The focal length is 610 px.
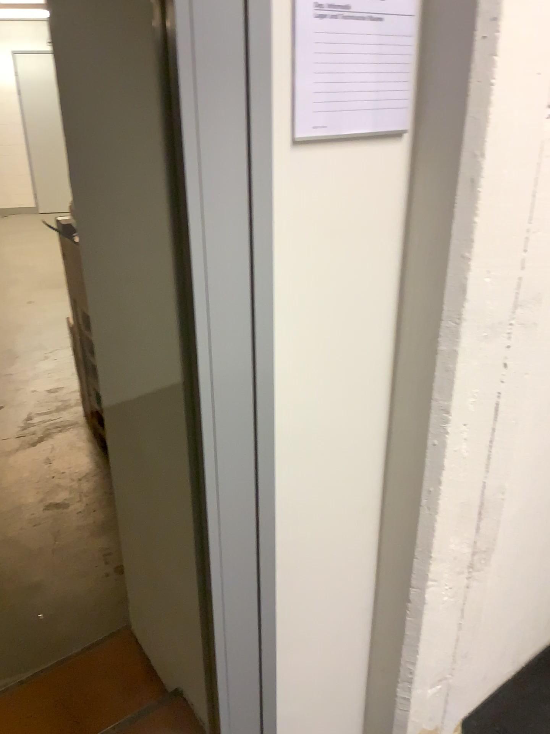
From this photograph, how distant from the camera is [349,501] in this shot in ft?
3.98

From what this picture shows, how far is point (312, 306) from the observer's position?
97cm

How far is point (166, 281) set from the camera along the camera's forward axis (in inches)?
46.1

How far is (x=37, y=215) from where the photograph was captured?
290cm

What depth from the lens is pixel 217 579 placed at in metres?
1.05

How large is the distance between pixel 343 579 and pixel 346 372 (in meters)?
0.49

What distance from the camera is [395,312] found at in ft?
3.49

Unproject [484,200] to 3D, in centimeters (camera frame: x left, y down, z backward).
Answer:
(-32, -24, -93)

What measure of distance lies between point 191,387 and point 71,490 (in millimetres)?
2425

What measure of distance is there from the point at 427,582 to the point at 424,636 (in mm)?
183

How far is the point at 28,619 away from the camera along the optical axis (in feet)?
7.71

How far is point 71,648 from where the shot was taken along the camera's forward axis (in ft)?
7.29

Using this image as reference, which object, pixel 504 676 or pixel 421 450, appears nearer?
pixel 421 450

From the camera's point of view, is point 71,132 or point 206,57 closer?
point 206,57

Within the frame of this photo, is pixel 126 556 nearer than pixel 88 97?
No

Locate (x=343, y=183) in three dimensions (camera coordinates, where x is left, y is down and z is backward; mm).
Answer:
(-105, -264, -918)

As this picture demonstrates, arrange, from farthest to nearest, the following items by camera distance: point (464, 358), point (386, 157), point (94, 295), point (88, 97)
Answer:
point (94, 295) → point (88, 97) → point (464, 358) → point (386, 157)

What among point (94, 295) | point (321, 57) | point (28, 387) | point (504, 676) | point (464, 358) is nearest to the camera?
point (321, 57)

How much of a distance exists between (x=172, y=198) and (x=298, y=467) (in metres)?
0.52

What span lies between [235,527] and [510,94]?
80 centimetres

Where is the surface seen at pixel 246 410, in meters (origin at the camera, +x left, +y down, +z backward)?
(0.04, 0.08, -0.95)

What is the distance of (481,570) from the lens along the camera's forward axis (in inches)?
57.0

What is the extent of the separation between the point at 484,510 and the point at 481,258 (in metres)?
0.59
